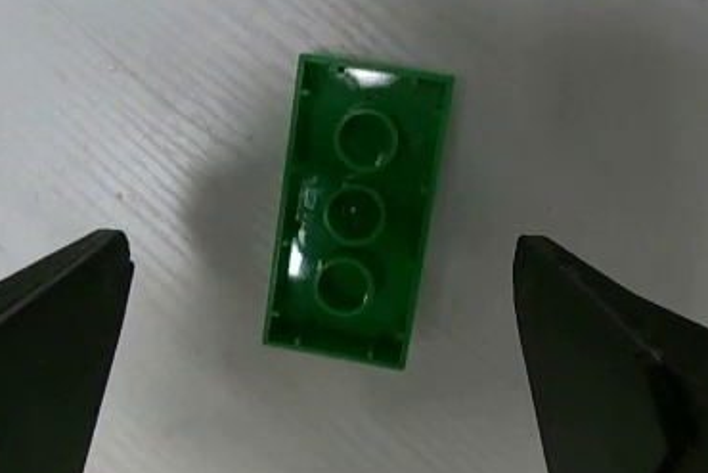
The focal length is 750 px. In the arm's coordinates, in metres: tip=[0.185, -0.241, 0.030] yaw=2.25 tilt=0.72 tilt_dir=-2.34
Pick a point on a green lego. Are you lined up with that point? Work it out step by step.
Green lego: pixel (366, 142)
Spot straight below the gripper: (328, 233)
Error right in the picture ~ 0.008 m
Error up in the picture ~ 0.021 m
Picture right, in the arm's axes = (cos(yaw), sin(yaw)) = (cos(2.25), sin(2.25)) = (-0.628, 0.778)
Picture up, in the arm's axes = (-sin(yaw), cos(yaw)) = (-0.778, -0.628)
Move = error right * picture right + error up * picture up = 0.008 * (-0.628, 0.778) + 0.021 * (-0.778, -0.628) = (-0.021, -0.007) m
Target = tip + move = (0.185, -0.241) + (-0.021, -0.007) = (0.164, -0.248) m
Distance to move = sqrt((-0.021)**2 + (-0.007)**2) = 0.022 m
Lined up (within 0.02 m)? 0.022 >= 0.02, so no
